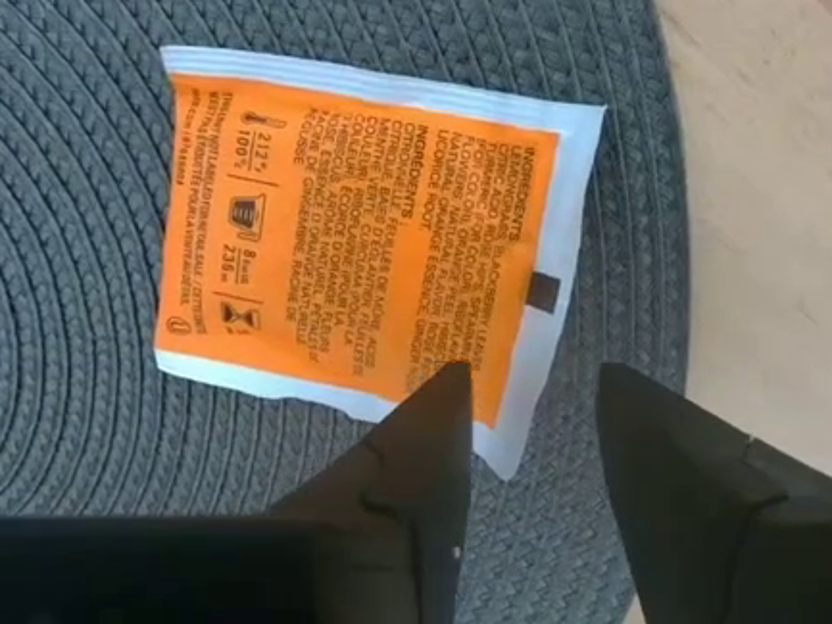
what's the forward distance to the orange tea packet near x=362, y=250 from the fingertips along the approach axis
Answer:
14 mm
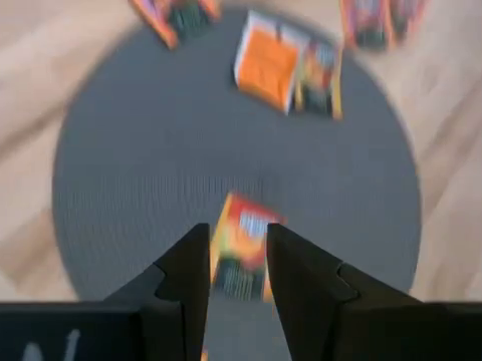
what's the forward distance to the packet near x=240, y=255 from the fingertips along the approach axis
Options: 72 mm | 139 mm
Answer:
139 mm
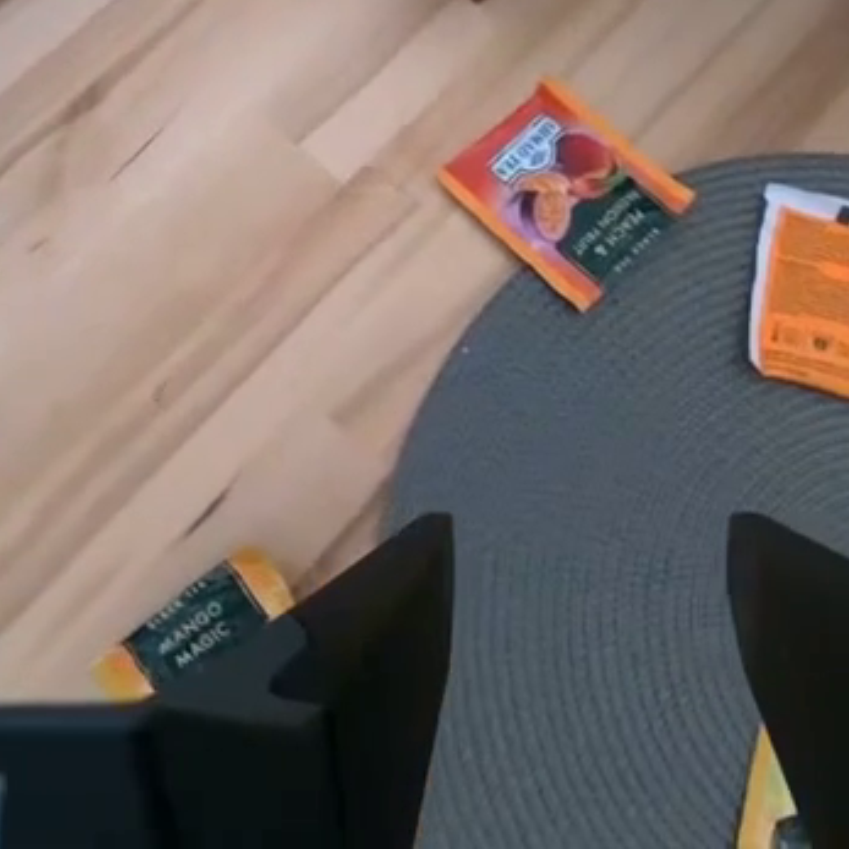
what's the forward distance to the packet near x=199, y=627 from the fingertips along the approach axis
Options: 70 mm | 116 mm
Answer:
116 mm
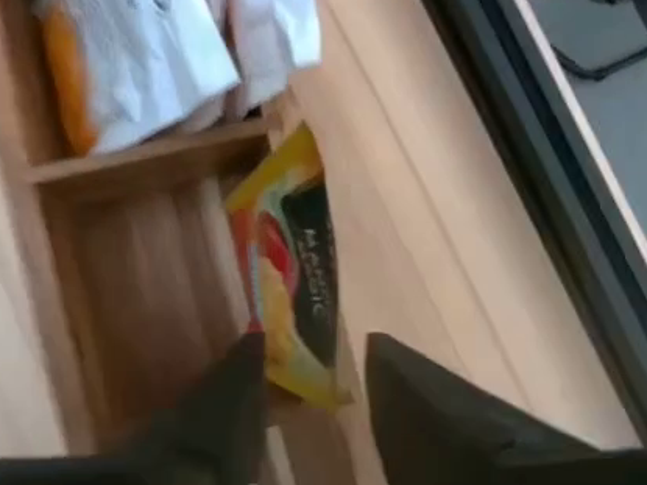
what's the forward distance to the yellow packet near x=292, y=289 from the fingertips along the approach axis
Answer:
18 mm
